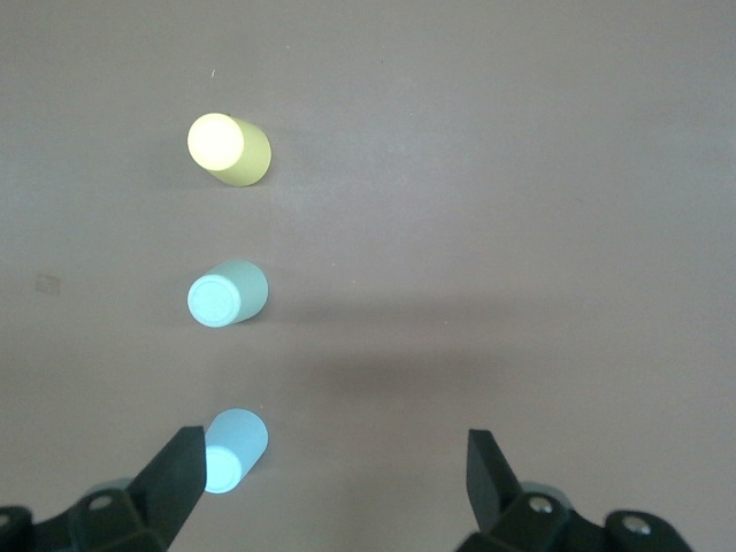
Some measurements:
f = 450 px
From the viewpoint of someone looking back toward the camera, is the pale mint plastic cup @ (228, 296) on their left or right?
right

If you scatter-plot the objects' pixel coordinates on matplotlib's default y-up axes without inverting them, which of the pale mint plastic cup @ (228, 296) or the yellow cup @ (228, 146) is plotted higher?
the pale mint plastic cup

